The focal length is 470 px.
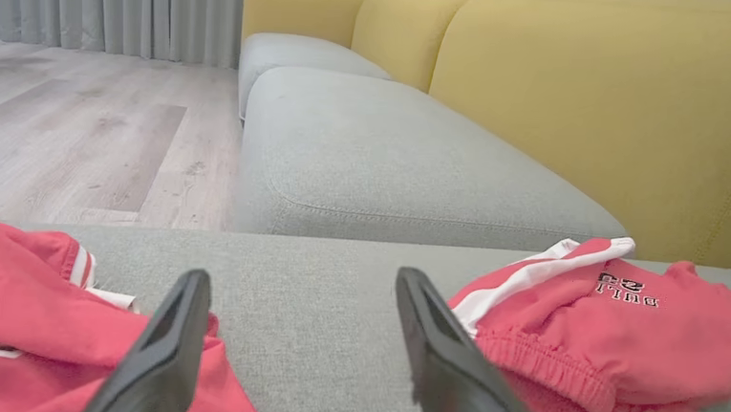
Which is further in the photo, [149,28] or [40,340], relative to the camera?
[149,28]

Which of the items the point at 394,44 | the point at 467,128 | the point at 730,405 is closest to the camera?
the point at 730,405

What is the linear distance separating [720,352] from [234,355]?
0.892 ft

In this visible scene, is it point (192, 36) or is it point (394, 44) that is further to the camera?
point (192, 36)

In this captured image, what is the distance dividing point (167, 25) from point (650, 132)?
3.164 m

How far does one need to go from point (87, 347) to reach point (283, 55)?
1686 mm

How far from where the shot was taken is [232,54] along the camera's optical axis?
332.9cm

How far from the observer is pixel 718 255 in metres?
0.704

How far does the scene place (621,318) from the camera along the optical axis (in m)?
0.266

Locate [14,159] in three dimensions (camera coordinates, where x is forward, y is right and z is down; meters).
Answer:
(1.264, -1.040, -0.146)

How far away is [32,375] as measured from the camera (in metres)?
0.145

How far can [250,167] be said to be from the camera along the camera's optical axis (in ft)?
2.478

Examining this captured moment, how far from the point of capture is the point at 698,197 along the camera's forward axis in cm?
70.8

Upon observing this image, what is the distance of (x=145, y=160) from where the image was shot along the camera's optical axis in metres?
1.451

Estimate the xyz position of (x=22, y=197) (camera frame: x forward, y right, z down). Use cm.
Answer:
(106.9, -86.3, -2.7)

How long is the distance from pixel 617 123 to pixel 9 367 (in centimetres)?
92.0

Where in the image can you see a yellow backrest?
(643, 100)

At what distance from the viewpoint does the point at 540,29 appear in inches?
44.11
